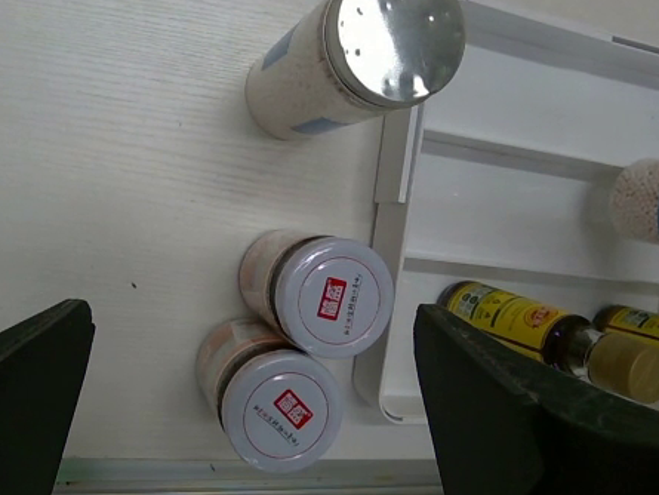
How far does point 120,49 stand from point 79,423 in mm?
226

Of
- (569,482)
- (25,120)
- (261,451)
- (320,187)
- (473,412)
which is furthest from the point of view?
(320,187)

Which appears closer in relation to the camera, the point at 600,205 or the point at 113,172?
the point at 113,172

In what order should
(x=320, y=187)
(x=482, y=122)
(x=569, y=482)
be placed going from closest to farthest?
(x=569, y=482) < (x=320, y=187) < (x=482, y=122)

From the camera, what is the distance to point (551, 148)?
0.436 meters

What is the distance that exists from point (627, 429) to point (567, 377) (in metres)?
0.023

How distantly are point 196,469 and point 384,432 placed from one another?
0.135 m

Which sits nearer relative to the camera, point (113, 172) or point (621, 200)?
point (113, 172)

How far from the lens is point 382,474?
423mm

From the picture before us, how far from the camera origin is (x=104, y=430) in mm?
346

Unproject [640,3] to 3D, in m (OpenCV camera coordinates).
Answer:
(0.239, -0.188, 0.472)

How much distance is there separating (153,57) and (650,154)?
15.20 inches

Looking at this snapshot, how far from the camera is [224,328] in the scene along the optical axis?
0.357m

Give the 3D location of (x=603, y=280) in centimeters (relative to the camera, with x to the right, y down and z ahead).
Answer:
(21.3, 2.6, 47.5)

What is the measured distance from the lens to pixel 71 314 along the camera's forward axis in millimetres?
132

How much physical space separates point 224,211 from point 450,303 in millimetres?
166

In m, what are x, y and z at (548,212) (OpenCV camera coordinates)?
(0.161, -0.026, 0.449)

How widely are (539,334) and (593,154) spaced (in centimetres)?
19.3

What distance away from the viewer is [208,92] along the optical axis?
35.3 cm

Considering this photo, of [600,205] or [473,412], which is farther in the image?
[600,205]

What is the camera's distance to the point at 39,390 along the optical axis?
0.372 feet

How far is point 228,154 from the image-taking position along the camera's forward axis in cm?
36.1

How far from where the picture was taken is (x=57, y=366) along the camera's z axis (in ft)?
0.402
